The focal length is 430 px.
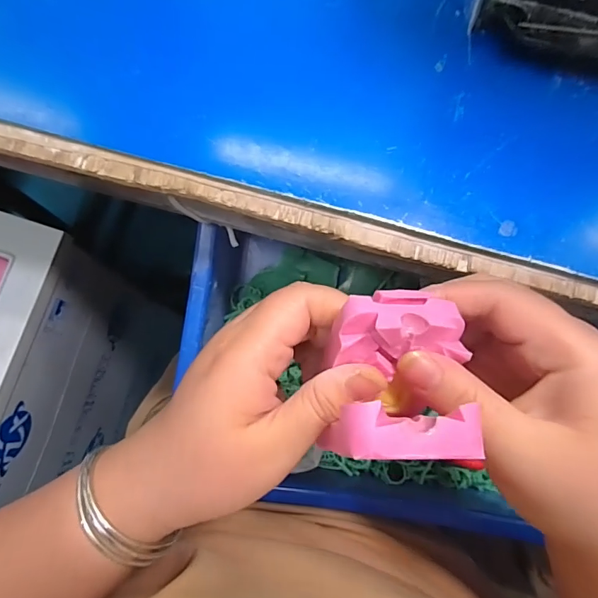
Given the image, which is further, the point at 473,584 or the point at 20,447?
the point at 20,447

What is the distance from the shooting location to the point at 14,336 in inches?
13.57

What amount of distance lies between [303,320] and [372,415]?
0.157 feet

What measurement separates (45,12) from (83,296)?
10.72 inches

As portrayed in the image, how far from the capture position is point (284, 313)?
167mm

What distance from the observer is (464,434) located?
0.463 feet

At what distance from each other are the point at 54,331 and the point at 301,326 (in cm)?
33.1

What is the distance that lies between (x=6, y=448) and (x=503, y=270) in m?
0.430

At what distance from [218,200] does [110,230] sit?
830 mm

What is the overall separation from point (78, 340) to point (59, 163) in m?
0.285

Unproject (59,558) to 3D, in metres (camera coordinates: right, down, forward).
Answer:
(-0.107, 0.116, 0.174)

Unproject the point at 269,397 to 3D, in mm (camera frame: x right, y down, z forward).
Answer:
(-13, 40, 166)

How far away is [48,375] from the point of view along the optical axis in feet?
1.339

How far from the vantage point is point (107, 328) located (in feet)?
1.672

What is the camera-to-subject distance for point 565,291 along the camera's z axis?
21.1cm

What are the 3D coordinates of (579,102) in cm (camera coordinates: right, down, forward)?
(13.2, -9.2, 22.6)

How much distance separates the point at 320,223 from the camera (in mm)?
214

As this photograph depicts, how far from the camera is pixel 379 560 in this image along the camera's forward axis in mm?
251

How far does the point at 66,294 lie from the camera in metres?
0.400
